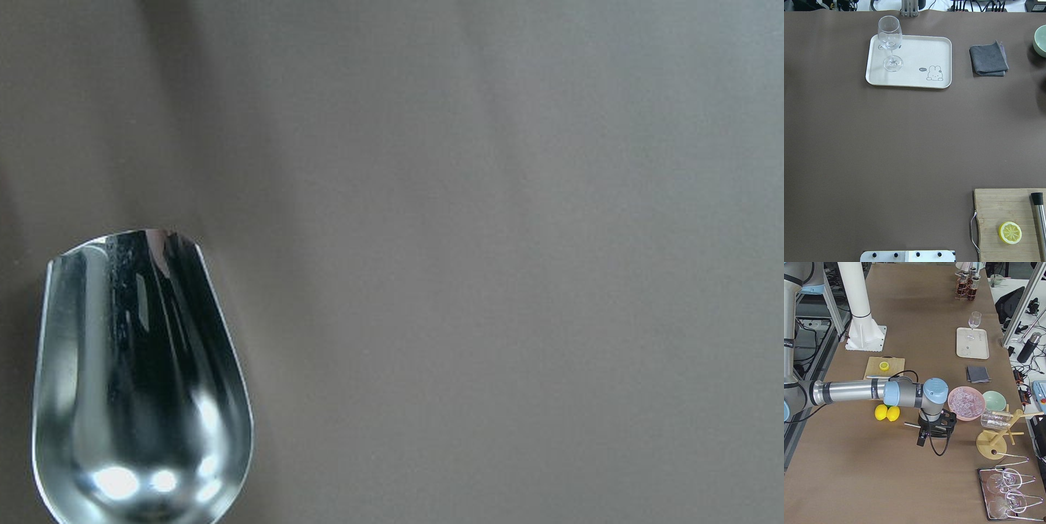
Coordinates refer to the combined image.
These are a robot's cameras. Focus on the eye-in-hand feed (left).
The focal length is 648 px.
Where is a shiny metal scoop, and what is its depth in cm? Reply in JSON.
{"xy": [138, 398], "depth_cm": 30.9}
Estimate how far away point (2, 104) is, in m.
0.317
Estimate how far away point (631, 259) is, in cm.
34.2
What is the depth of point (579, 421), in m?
0.346
